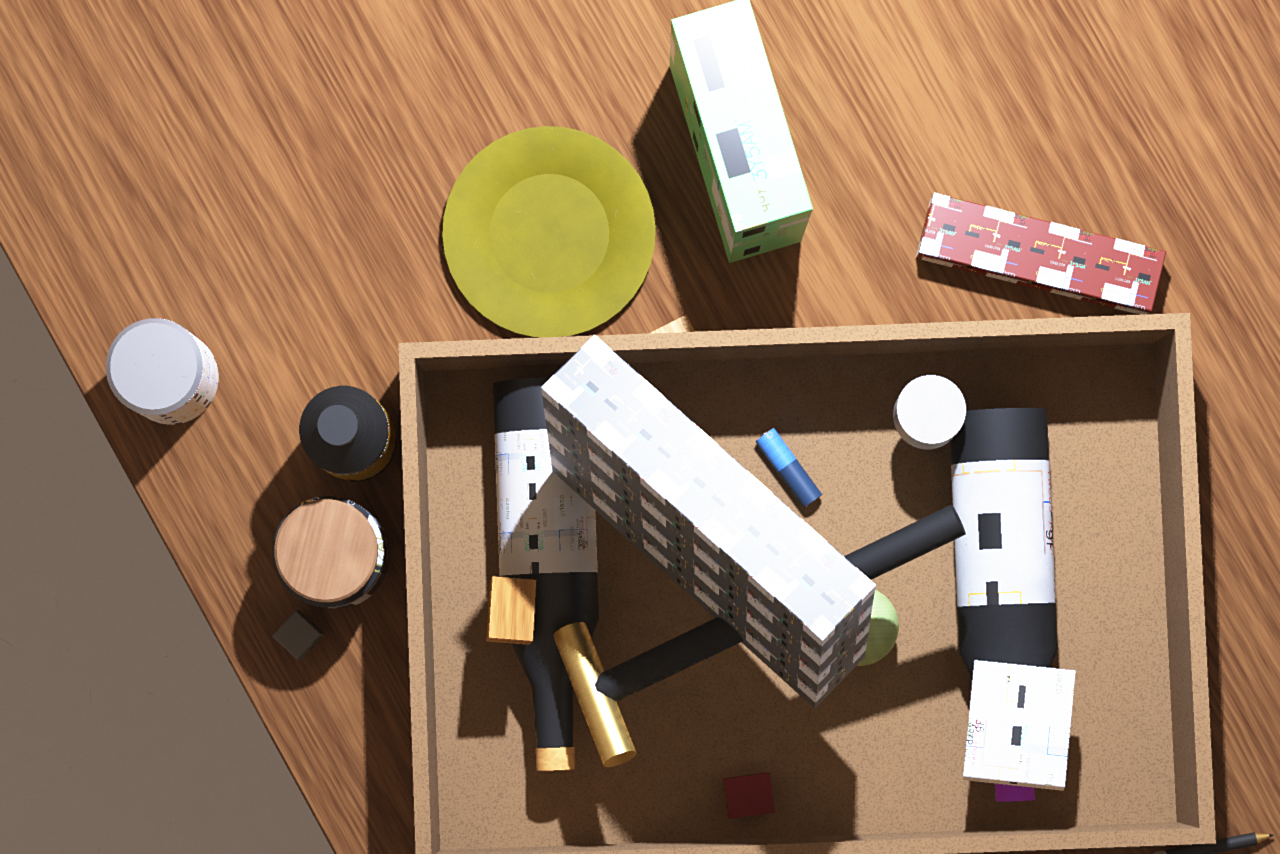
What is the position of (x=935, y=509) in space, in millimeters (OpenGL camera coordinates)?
(233, -65, -2860)

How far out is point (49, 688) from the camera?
361.1 centimetres

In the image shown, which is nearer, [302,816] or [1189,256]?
[1189,256]

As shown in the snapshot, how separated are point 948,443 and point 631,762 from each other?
35.4 centimetres

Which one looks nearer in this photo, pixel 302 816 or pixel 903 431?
pixel 903 431

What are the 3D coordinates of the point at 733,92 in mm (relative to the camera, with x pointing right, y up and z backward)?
(69, 247, -2684)

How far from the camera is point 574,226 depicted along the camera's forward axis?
2875 mm

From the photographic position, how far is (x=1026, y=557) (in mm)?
2783

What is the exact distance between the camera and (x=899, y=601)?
2.85 meters

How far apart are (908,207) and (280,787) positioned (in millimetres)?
1064

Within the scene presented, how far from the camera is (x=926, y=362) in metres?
2.87

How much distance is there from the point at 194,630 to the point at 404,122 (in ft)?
2.93

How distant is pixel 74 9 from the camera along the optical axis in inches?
113.83

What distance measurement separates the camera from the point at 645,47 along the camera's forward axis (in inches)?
113.73

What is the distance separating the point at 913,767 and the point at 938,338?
13.61 inches

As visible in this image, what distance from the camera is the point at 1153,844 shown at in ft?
8.94
